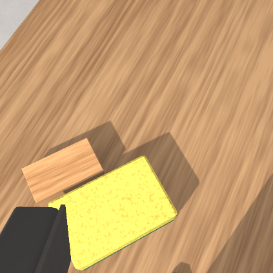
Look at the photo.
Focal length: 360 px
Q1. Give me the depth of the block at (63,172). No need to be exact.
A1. 30 centimeters.

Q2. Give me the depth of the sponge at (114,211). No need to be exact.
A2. 28 centimeters.

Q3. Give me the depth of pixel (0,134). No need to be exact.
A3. 34 centimeters.

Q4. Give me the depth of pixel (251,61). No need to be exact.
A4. 36 centimeters.

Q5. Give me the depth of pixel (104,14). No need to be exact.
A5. 39 centimeters.

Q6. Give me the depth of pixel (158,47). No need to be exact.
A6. 37 centimeters.

